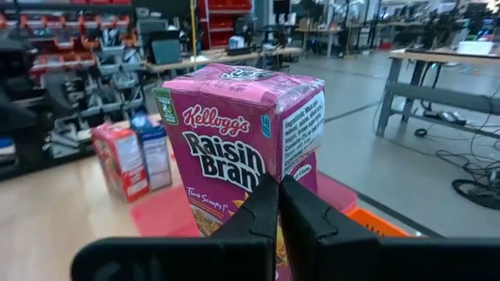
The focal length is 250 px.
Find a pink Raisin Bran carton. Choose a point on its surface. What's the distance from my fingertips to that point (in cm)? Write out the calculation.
Where the fingertips would meet: pixel (275, 184), depth ≈ 10.9 cm
Pink Raisin Bran carton: pixel (242, 112), depth ≈ 10.3 cm
Ahead = object depth - fingertip depth = 10.3 - 10.9 = -0.6 cm
Right of the fingertips ≈ -1.4 cm
Down from the fingertips ≈ -3.0 cm
Straight-line distance = √(ahead² + right² + down²) = √((-0.6)² + (-1.4)² + (-3.0)²) = 3.4 cm
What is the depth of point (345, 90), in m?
4.022
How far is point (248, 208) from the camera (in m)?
0.074
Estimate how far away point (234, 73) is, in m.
0.125
